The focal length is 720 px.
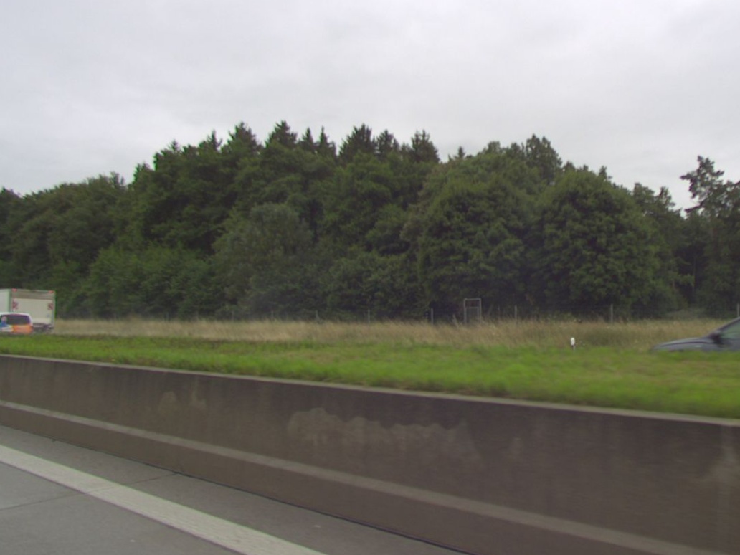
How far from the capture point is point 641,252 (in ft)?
129

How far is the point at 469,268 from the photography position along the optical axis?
40365 mm

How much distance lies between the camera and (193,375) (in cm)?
771

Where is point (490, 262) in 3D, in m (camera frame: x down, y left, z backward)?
(-0.89, -6.92, -40.27)

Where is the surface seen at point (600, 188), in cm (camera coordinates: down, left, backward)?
(-511, -1342, -4048)

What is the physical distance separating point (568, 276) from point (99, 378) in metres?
34.5

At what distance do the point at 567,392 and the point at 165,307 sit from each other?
77220mm

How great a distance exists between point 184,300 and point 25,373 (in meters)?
66.5

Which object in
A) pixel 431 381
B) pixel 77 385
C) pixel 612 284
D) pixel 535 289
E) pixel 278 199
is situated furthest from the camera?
pixel 278 199

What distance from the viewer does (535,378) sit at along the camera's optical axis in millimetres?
5272

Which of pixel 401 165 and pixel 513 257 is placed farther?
pixel 401 165

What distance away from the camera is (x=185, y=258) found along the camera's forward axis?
80.8 metres

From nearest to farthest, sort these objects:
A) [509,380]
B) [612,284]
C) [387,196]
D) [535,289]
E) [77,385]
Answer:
[509,380] < [77,385] < [612,284] < [535,289] < [387,196]

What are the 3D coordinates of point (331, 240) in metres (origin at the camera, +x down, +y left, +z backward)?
(-3.72, 3.77, -76.12)

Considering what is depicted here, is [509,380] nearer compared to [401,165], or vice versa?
[509,380]

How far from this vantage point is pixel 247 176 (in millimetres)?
80507

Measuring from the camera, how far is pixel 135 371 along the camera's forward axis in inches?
319

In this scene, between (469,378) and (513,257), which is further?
(513,257)

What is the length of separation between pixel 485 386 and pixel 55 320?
1897 inches

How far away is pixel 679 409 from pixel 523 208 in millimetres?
40289

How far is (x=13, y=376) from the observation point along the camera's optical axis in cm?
1057

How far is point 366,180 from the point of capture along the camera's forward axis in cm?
6682

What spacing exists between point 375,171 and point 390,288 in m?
15.5
